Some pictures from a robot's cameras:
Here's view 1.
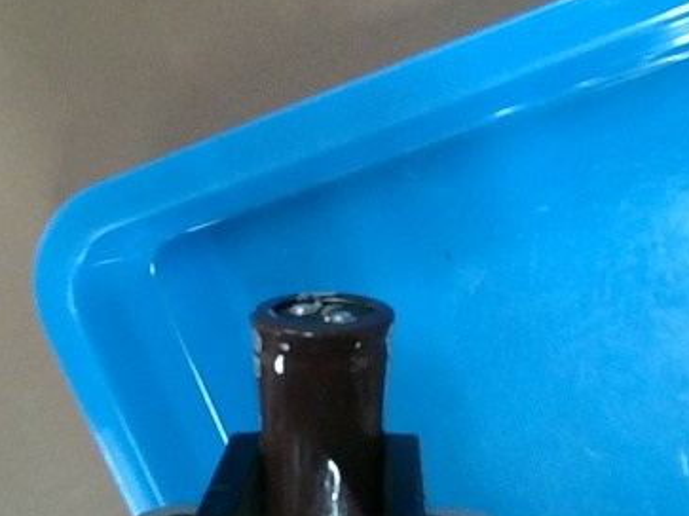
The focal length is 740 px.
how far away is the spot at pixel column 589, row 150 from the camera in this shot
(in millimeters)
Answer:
~198 millimeters
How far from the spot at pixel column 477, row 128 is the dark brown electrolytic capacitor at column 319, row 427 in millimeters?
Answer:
~101 millimeters
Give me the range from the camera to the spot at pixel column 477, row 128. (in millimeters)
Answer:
~204 millimeters
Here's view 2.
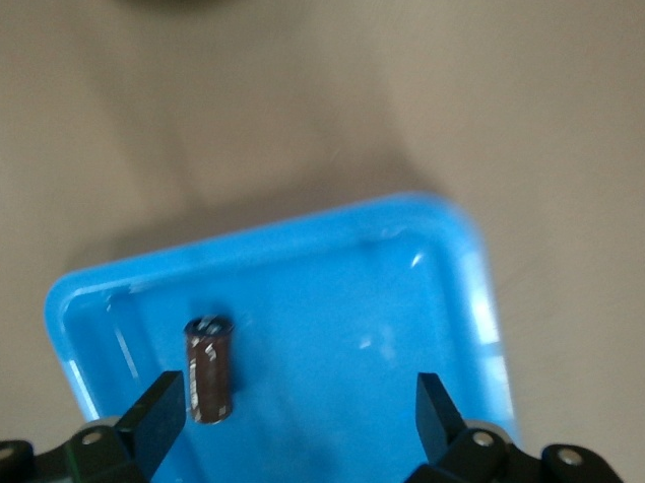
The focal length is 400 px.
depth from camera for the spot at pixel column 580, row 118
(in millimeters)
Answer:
~192 millimeters
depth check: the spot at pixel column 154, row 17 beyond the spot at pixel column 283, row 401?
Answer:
no
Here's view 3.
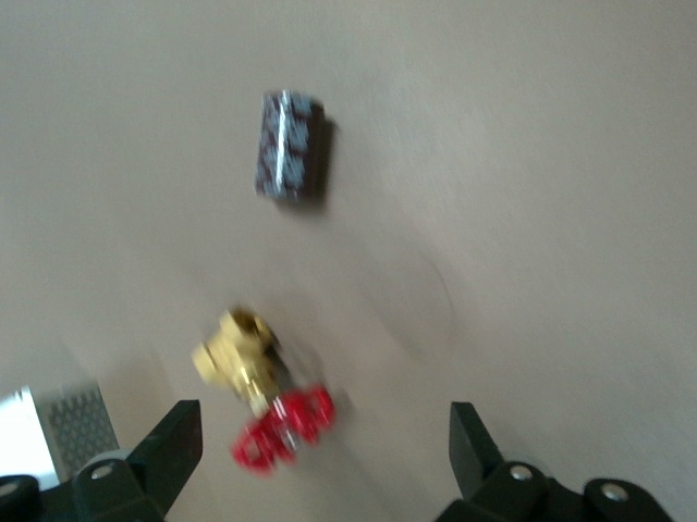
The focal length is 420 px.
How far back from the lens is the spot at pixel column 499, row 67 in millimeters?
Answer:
~190 millimeters
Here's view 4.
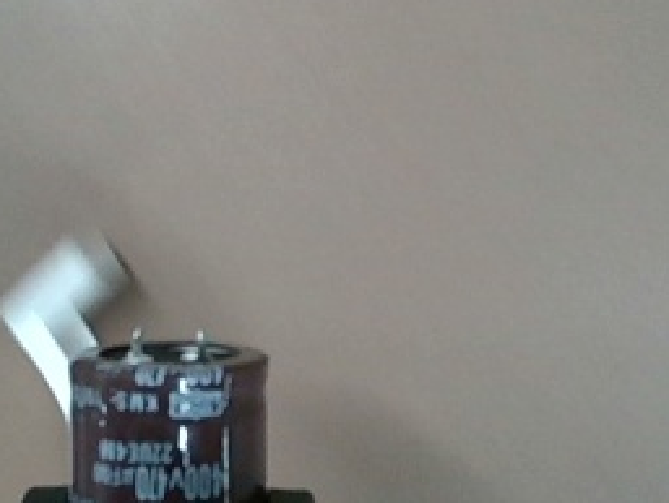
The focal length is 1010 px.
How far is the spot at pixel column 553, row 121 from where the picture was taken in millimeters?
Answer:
~251 millimeters
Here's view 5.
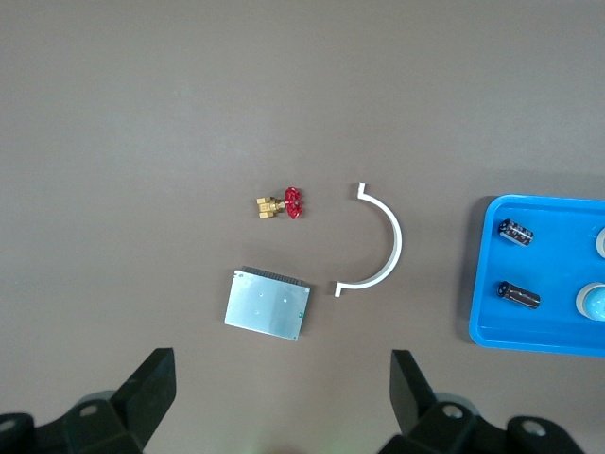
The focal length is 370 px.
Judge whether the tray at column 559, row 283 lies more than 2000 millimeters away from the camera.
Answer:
no
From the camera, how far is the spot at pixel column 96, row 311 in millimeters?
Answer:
~675 millimeters
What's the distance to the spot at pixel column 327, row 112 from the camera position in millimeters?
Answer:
~607 millimeters
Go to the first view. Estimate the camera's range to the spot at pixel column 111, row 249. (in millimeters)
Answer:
~219 millimeters
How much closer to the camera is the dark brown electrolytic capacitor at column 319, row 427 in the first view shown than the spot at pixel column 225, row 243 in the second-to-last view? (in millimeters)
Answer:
111 millimeters
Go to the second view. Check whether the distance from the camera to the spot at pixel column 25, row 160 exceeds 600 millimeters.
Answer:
no
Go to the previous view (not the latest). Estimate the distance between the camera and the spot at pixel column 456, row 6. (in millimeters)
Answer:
~249 millimeters
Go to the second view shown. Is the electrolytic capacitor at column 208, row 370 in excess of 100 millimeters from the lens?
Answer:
yes
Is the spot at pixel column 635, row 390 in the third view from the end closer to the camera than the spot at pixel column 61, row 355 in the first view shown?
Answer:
yes
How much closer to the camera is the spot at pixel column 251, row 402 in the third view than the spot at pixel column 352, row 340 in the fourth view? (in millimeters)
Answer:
57 millimeters
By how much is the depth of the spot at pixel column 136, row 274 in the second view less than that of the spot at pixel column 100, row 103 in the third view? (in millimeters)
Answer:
37 millimeters
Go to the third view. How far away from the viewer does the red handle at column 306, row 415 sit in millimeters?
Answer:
~180 millimeters
